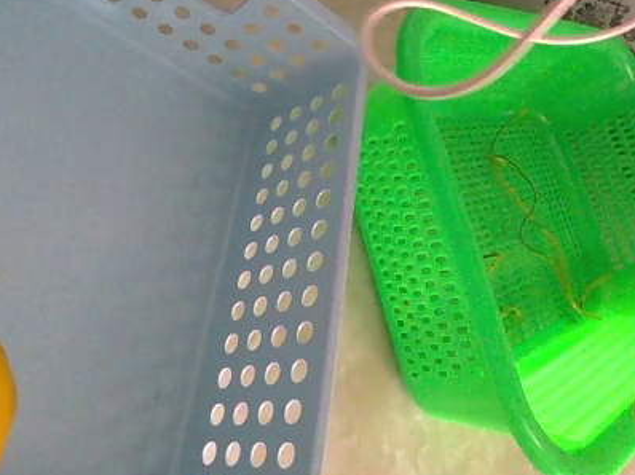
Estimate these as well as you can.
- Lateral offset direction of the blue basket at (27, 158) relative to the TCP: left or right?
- Left.
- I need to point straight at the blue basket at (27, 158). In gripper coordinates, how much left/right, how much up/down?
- 12.4 cm to the left, then 4.7 cm down.
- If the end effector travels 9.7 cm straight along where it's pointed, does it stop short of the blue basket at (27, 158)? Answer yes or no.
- Yes.
